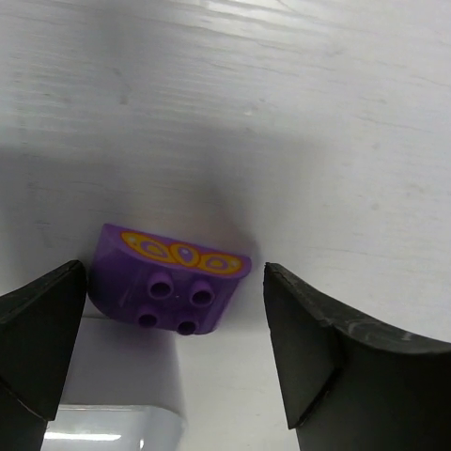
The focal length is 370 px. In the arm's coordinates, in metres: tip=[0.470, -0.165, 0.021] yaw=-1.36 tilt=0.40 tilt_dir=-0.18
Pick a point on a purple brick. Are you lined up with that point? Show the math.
Purple brick: at (170, 277)
Going straight down, the gripper lands at: (173, 270)
Offset right in the picture ≈ -0.003 m
Offset up in the picture ≈ 0.010 m
Picture right, in the arm's axes = (cos(yaw), sin(yaw)) = (cos(-1.36), sin(-1.36)) = (0.209, -0.978)
Picture up, in the arm's axes = (-sin(yaw), cos(yaw)) = (0.978, 0.209)
Move = offset right × picture right + offset up × picture up = -0.003 × (0.209, -0.978) + 0.010 × (0.978, 0.209) = (0.009, 0.005) m
Goal = tip + move = (0.470, -0.165) + (0.009, 0.005) = (0.479, -0.160) m
Length of the move = √(0.009² + 0.005²) = 0.010 m
Lined up (within 0.02 m)? 0.010 < 0.02, so yes
